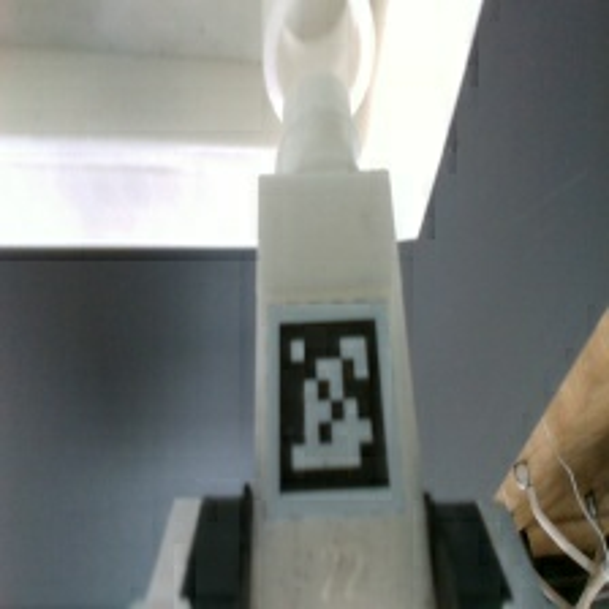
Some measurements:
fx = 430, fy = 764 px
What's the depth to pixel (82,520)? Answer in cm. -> About 30.1 cm.
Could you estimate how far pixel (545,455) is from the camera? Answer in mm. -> About 1929 mm.
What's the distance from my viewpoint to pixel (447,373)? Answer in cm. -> About 26.8 cm.
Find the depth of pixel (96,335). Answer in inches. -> About 8.5 in.
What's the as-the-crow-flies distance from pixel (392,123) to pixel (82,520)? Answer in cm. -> About 27.3 cm.
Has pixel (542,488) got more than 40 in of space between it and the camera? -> Yes.
